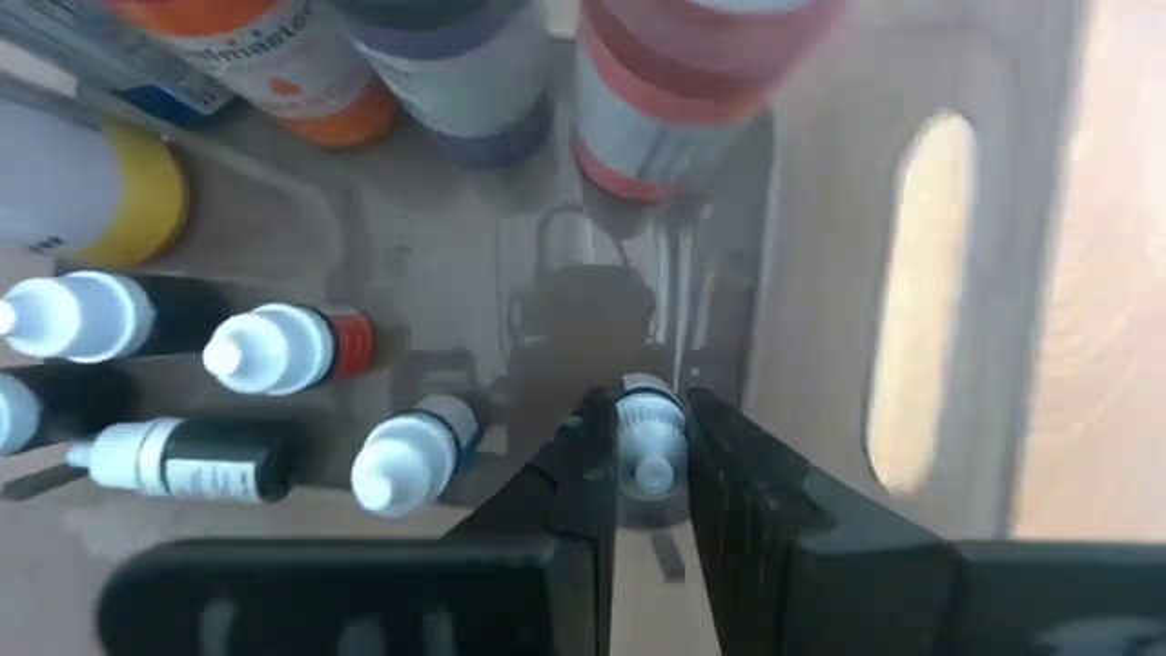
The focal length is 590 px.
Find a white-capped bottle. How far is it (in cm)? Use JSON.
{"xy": [414, 449], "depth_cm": 10.7}
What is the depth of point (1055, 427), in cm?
15.9
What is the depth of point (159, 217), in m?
0.129
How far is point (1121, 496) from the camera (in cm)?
16.0
